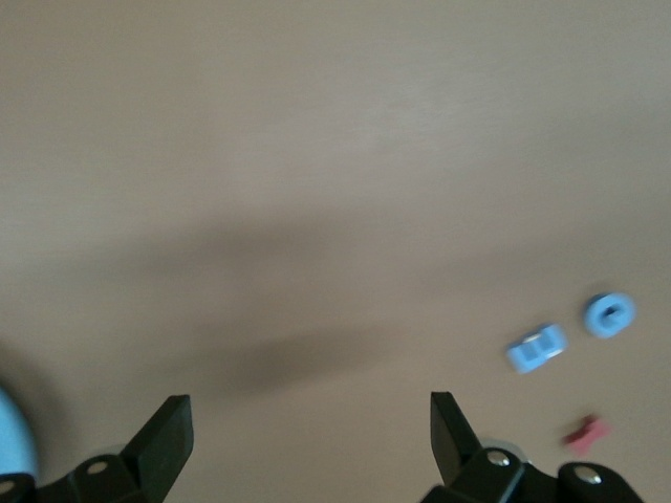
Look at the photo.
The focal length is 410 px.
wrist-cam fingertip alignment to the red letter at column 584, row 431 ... Right by 20.8 centimetres and down by 9.9 centimetres
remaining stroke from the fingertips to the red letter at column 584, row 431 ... 14.2 centimetres
